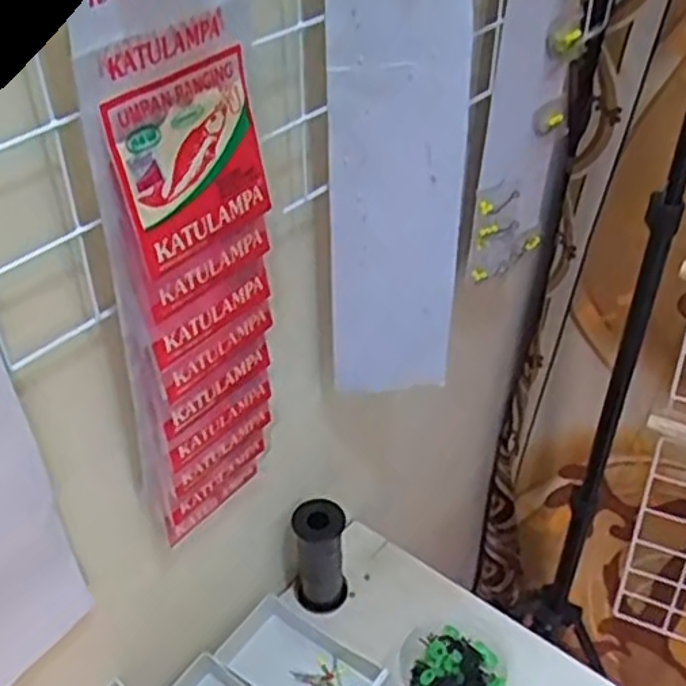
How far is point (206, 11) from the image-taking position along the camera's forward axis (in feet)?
1.411

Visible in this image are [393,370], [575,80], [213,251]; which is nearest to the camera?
[213,251]

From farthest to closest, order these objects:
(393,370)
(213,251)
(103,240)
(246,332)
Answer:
(393,370) → (246,332) → (213,251) → (103,240)

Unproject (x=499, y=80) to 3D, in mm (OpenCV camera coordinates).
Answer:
(132, -221, 703)

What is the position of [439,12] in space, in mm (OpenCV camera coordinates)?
(61, -209, 529)

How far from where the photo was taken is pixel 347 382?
691 millimetres

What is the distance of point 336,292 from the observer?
63.9cm

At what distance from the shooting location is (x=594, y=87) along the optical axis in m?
0.852

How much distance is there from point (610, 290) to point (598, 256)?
0.046m

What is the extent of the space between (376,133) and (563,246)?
435mm

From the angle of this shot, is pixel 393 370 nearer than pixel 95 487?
No

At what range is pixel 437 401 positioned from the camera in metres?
1.194

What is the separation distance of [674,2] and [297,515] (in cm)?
58.9

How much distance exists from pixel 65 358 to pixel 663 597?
0.829 metres

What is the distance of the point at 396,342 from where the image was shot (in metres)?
0.669

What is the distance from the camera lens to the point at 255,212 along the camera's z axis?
498mm

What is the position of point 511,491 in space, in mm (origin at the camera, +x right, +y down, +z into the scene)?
(245, 216, 1197)

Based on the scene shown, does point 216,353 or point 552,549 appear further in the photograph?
point 552,549

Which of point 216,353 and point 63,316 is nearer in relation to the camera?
point 63,316

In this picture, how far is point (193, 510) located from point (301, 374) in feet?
0.497

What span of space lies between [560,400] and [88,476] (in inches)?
26.28

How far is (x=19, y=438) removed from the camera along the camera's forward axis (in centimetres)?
44.1

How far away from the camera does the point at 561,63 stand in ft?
2.377
